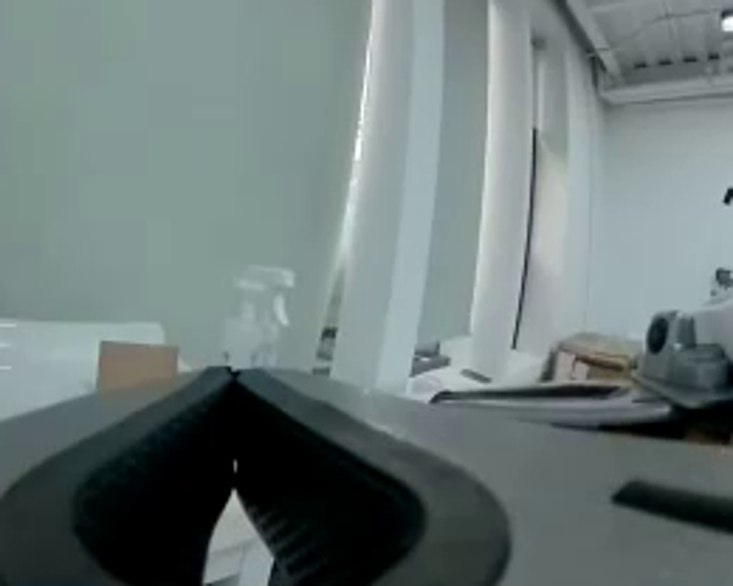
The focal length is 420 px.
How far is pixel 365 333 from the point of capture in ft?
4.94

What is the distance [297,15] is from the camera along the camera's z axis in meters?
1.12

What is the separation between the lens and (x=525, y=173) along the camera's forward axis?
2207 millimetres

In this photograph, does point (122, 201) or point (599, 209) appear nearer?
point (122, 201)

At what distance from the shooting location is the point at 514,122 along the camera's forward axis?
2.18 meters

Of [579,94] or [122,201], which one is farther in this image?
[579,94]

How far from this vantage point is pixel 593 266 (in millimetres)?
3654

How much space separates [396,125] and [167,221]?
0.86 metres

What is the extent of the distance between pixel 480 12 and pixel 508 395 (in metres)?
2.48

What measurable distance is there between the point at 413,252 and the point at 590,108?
2.71m

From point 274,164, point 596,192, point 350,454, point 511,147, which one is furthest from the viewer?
point 596,192

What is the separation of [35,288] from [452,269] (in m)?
1.77

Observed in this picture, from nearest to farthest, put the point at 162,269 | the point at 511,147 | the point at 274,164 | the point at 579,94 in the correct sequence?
the point at 162,269 → the point at 274,164 → the point at 511,147 → the point at 579,94

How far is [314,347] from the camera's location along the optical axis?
1499mm

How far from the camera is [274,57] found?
43.14 inches

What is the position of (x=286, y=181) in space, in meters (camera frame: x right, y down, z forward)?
(-0.232, -0.329, 1.234)

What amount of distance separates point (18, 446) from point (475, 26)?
8.191ft

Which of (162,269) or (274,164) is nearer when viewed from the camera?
(162,269)

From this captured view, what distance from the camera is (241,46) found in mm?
997

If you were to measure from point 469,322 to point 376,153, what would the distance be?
122.6 cm

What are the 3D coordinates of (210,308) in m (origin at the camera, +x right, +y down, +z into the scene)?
(-0.416, 0.055, 1.122)

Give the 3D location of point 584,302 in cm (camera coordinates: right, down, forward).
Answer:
(173.9, 13.2, 350.4)

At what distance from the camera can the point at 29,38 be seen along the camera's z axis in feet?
1.91
